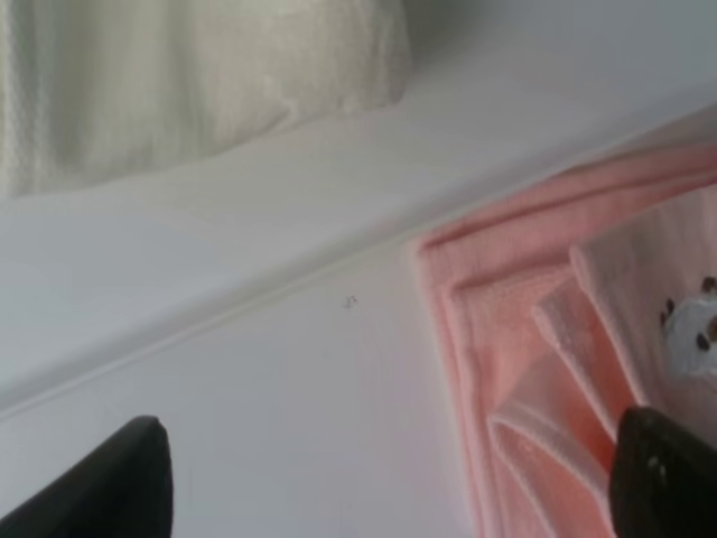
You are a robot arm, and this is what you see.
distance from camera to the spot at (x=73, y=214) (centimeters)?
~20.6 cm
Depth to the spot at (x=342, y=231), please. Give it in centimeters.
~22.7 cm
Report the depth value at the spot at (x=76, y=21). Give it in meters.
~0.136 m
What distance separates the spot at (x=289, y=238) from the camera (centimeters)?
~22.4 cm
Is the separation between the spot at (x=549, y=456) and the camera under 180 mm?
No
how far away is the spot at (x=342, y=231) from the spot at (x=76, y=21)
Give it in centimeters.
~11.0 cm
